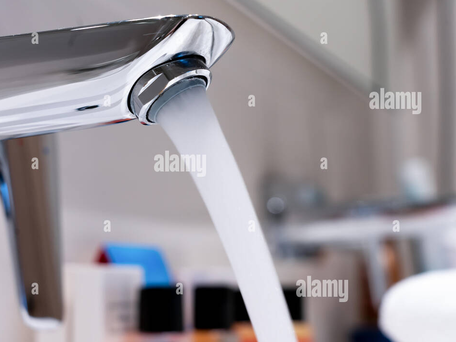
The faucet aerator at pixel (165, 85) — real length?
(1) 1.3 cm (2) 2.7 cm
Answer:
(2) 2.7 cm
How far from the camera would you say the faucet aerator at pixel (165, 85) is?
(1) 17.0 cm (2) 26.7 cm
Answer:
(2) 26.7 cm
